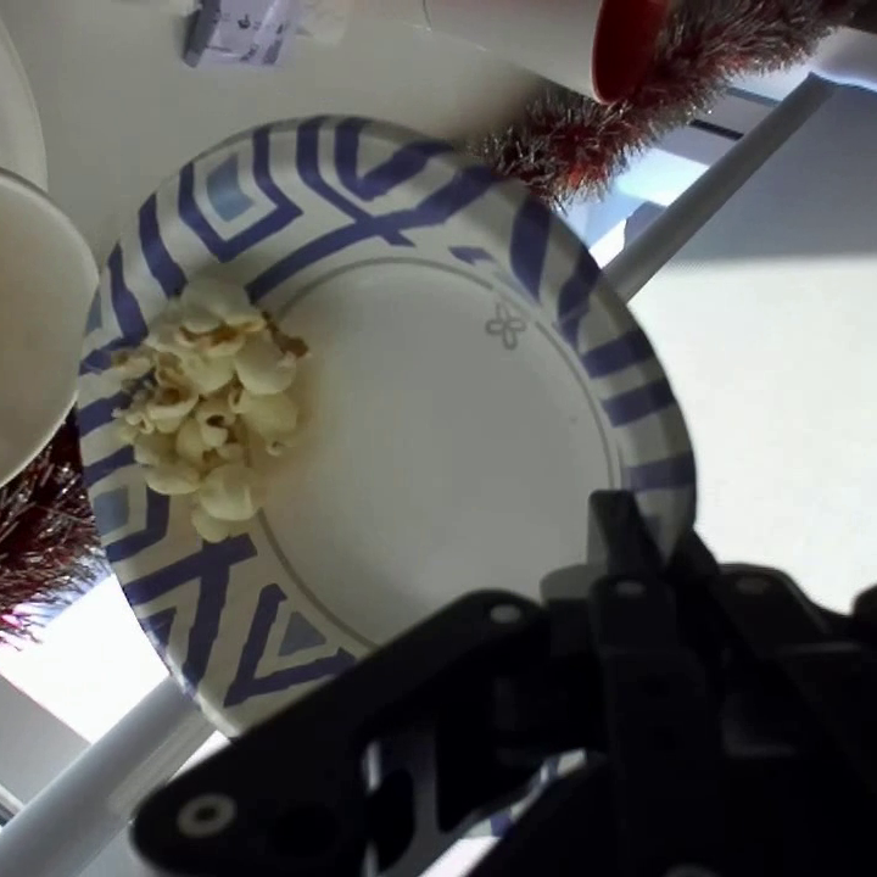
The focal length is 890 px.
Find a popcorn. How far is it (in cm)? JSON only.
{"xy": [208, 369], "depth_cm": 20.2}
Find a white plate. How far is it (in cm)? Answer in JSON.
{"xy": [490, 409], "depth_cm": 19.0}
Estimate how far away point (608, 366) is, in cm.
15.1
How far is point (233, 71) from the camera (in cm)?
39.3
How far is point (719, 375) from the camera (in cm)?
75.2
